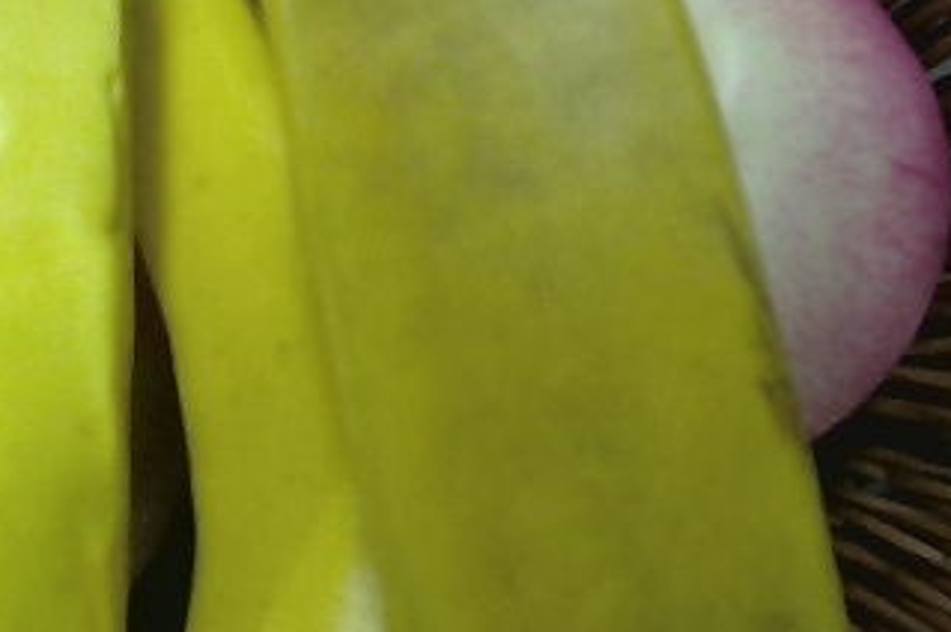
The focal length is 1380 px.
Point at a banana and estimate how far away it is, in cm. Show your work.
Location: (579, 466)
Opposite edges: (313, 277), (733, 172)
Size in the image = sqrt((733 - 313)^2 + (277 - 172)^2) = 433 px
Physical size: about 4.3 cm
Depth = focal length * physical size / size in the image = 1380 * 4.3 / 433 = 13.7 cm
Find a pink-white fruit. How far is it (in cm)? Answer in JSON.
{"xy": [827, 99], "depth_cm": 17.2}
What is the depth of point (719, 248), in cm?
13.1
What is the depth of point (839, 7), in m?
0.182
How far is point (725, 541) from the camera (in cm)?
12.7
